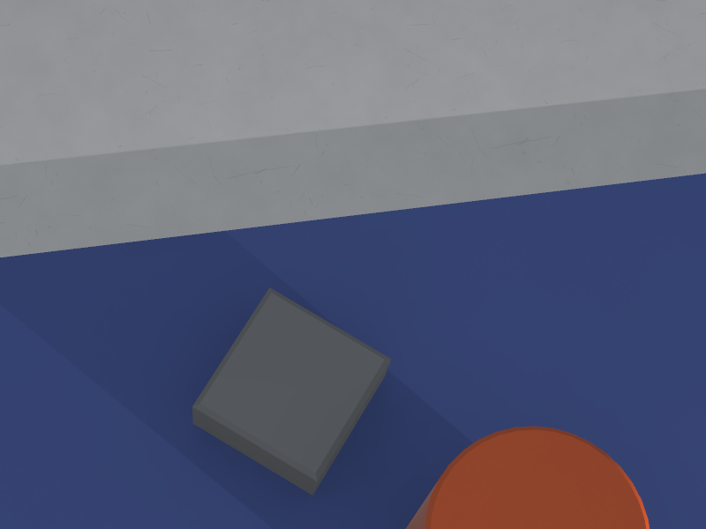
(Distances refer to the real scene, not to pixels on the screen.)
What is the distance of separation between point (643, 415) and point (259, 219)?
165.3cm

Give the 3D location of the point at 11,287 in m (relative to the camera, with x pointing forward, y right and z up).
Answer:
(0.393, -0.085, -0.006)

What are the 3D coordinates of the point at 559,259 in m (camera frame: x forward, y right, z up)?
(0.408, 0.054, 0.001)

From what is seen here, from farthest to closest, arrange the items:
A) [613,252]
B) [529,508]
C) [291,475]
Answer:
[613,252] → [291,475] → [529,508]

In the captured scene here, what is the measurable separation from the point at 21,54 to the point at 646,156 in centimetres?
84.2

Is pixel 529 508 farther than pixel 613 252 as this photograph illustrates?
No

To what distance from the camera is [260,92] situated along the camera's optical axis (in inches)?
82.49

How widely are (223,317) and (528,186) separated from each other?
171.3 centimetres

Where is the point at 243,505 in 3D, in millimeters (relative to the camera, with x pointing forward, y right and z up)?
(379, -26, -58)

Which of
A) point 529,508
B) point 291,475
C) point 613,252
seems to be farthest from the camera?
point 613,252

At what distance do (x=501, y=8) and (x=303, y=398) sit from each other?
1853 mm

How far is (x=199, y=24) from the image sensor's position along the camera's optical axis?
212.1 cm

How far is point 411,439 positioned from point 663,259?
8.3 cm

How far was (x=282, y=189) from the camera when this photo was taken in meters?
2.051

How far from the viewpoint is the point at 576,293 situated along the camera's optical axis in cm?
40.5

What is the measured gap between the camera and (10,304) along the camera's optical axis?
1.283ft

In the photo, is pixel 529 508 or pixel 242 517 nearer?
pixel 529 508

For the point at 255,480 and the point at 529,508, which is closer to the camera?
the point at 529,508

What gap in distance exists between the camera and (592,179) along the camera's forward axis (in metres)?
2.095

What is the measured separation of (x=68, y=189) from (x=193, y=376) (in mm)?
1674

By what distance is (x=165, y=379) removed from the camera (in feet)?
1.273

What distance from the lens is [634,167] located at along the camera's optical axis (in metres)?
2.106

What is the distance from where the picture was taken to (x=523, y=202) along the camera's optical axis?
41.2 centimetres
